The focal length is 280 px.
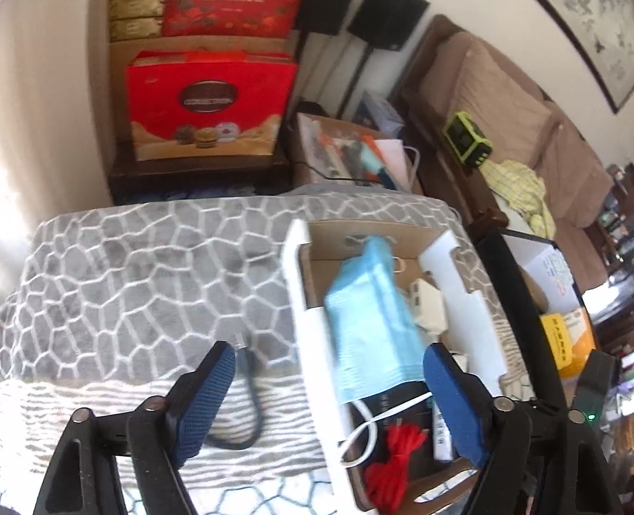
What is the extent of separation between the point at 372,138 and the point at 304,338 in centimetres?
70.7

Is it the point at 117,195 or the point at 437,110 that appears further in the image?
the point at 437,110

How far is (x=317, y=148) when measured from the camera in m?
0.64

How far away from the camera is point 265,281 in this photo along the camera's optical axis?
0.26 metres

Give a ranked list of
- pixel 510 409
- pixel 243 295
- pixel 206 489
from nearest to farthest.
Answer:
pixel 510 409 → pixel 206 489 → pixel 243 295

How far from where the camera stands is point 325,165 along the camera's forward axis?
632mm

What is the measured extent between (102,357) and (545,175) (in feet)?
5.29

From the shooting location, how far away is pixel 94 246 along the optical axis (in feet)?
0.73

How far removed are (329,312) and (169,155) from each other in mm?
545

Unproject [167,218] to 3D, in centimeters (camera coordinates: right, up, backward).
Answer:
(-15.5, 4.2, -26.5)

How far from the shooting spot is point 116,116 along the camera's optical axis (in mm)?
463

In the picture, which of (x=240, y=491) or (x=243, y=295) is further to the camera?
(x=243, y=295)

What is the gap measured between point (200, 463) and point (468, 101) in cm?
105.1

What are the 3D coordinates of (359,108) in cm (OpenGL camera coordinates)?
(16.1, 58.3, -99.7)

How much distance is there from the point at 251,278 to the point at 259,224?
0.06 m

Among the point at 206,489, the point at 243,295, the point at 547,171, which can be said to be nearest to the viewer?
the point at 206,489

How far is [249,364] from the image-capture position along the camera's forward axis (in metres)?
0.22

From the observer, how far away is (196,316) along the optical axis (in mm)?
225

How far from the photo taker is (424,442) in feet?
0.67

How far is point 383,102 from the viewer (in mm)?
906

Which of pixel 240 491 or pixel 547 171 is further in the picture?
pixel 547 171

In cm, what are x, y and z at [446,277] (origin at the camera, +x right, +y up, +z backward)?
(14.4, -2.2, -29.4)

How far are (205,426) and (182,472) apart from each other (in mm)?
143
